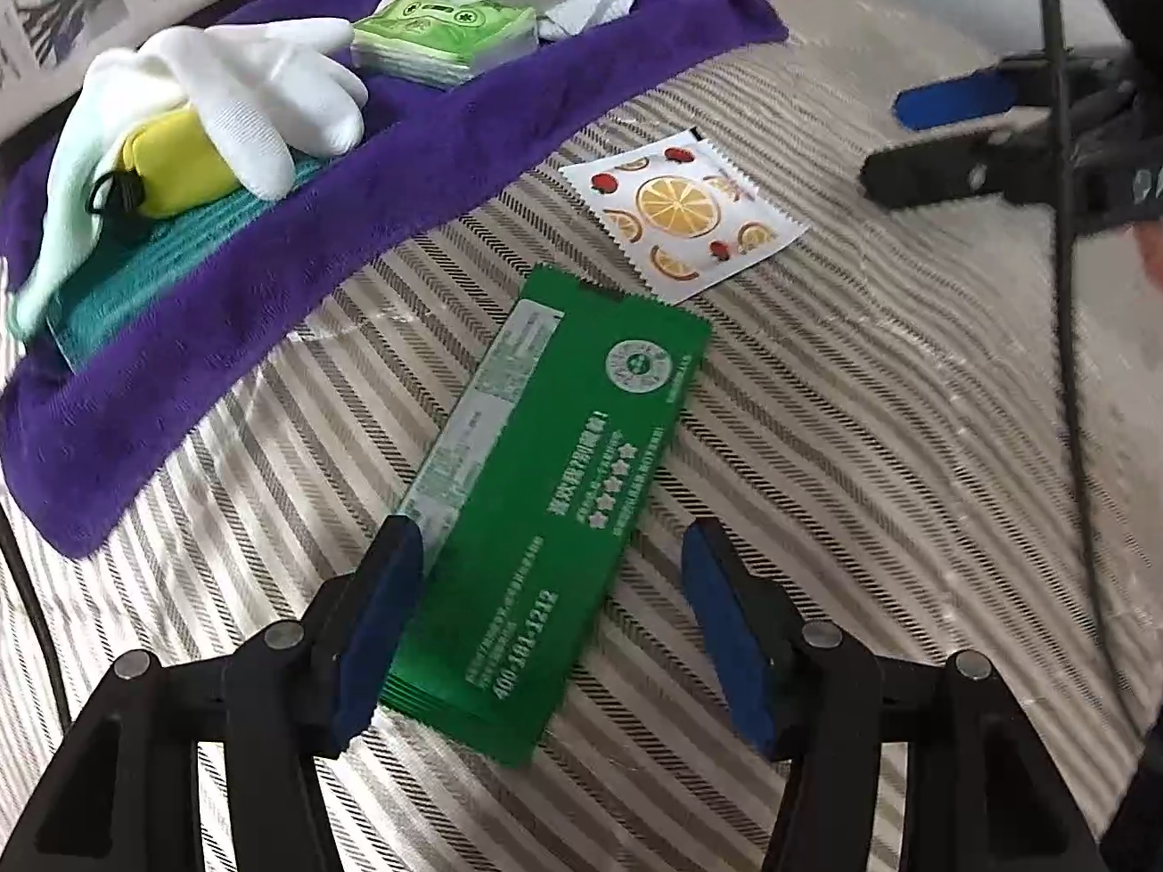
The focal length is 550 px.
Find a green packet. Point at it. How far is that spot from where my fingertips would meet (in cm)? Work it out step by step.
Where the fingertips would meet: at (551, 531), depth ≈ 13.1 cm
Green packet: at (528, 492), depth ≈ 12.9 cm
Ahead = object depth - fingertip depth = 12.9 - 13.1 = -0.2 cm
Right of the fingertips ≈ -0.6 cm
Down from the fingertips ≈ -1.0 cm
Total distance = √(ahead² + right² + down²) = √((-0.2)² + (-0.6)² + (-1.0)²) = 1.2 cm
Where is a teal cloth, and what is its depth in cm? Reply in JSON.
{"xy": [117, 282], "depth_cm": 12.4}
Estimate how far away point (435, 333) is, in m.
0.153
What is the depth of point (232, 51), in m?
0.112
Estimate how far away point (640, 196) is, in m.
0.176
